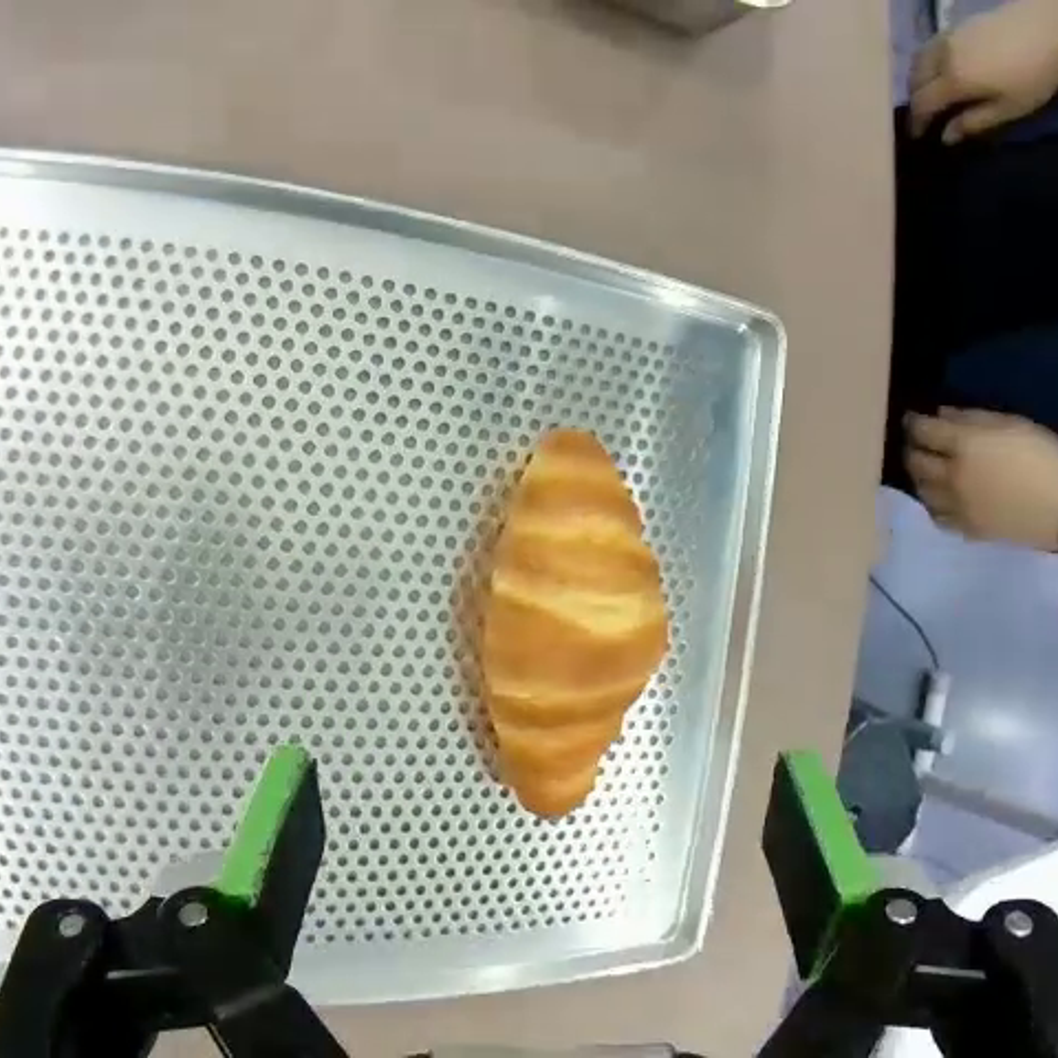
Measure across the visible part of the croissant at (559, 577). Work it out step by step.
Physical size ≈ 13.2 cm
Opposite edges: (540, 440), (590, 791)
Size in the image = √((590 - 540)² + (791 - 440)²) = 355 px
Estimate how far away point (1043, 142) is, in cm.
41.7
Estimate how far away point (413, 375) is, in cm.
28.6
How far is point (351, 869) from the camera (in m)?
0.29
